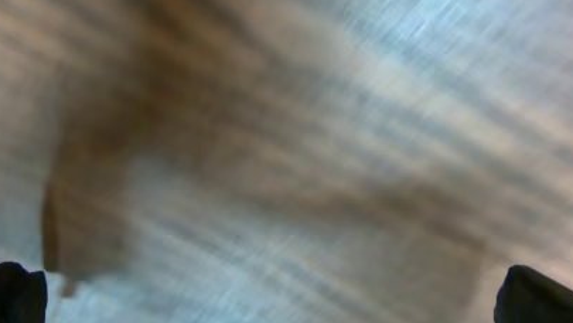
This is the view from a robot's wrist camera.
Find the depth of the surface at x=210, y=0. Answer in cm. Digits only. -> 8.7
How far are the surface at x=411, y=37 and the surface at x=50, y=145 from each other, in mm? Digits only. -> 78
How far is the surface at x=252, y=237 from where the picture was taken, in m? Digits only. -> 0.104
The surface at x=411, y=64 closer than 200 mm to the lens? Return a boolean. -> true
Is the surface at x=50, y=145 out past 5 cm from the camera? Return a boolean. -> true
